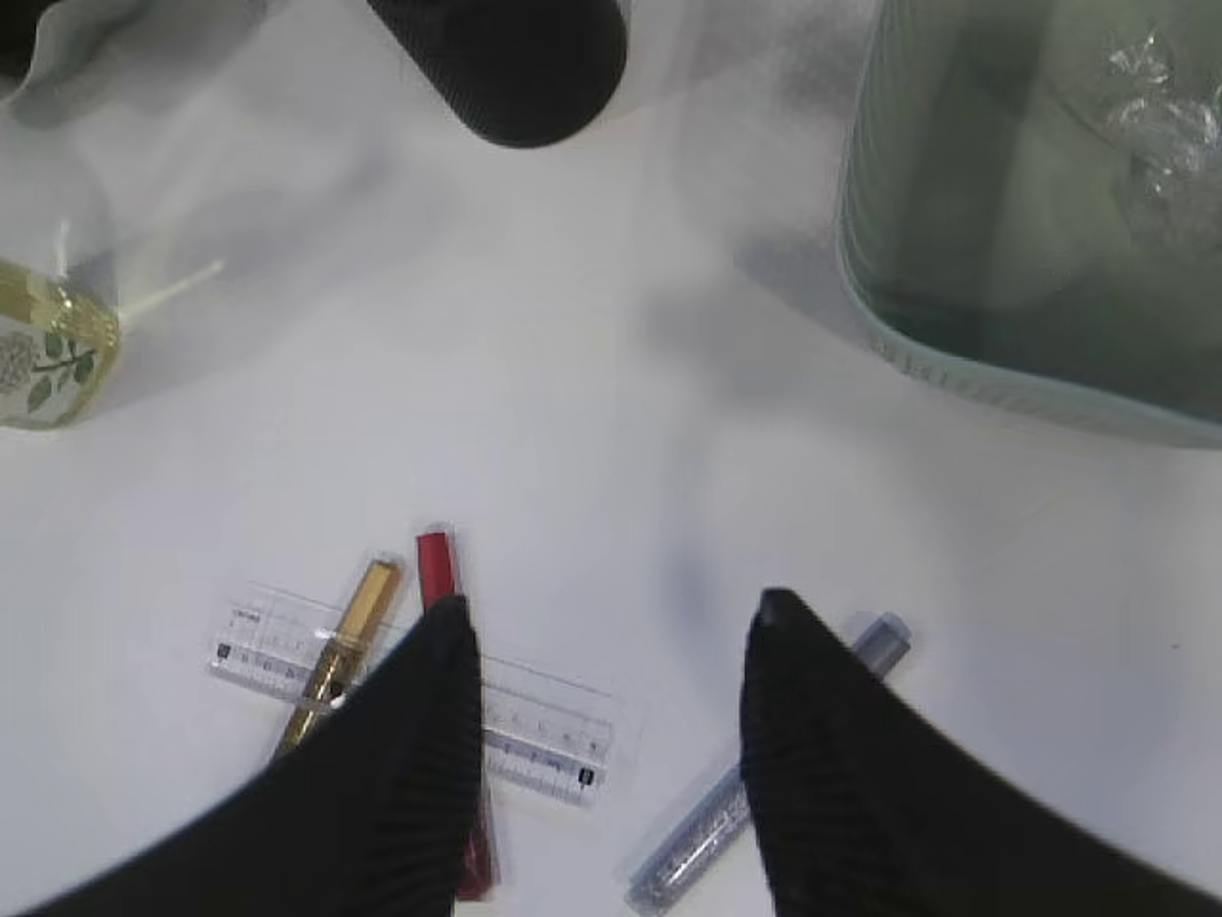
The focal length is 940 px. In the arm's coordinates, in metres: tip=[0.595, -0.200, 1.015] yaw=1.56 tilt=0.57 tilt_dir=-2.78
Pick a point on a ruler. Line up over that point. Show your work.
Ruler: pixel (554, 726)
Spot straight below the gripper: (735, 549)
Gap right in the image ~ -0.067 m
Gap up in the image ~ -0.064 m
Image right, in the arm's axes = (cos(yaw), sin(yaw)) = (cos(1.56), sin(1.56)) = (0.011, 1.000)
Image up, in the arm's axes = (-sin(yaw), cos(yaw)) = (-1.000, 0.011)
Move = gap right * image right + gap up * image up = -0.067 * (0.011, 1.000) + (-0.064) * (-1.000, 0.011) = (0.063, -0.068) m
New position = tip + move = (0.595, -0.200) + (0.063, -0.068) = (0.658, -0.268) m
Distance to move = sqrt(0.063**2 + (-0.068)**2) = 0.093 m
Already lined up (within 0.02 m)? 0.093 >= 0.02, so no
